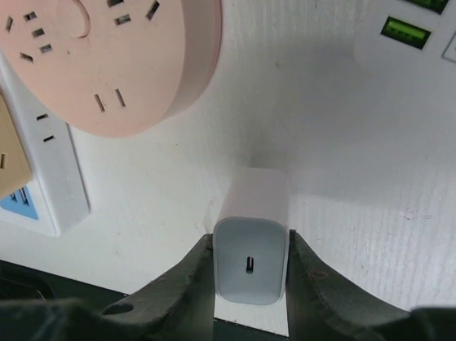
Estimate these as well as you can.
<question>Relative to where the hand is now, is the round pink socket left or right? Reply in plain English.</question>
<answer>With respect to the fingers, the round pink socket is located on the left.</answer>
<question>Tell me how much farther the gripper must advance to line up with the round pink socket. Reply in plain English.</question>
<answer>For the fingertips to be even with the round pink socket, the arm must advance 4.7 cm.</answer>
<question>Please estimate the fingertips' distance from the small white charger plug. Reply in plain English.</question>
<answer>The distance separating the small white charger plug from the fingertips is 2.2 cm.</answer>
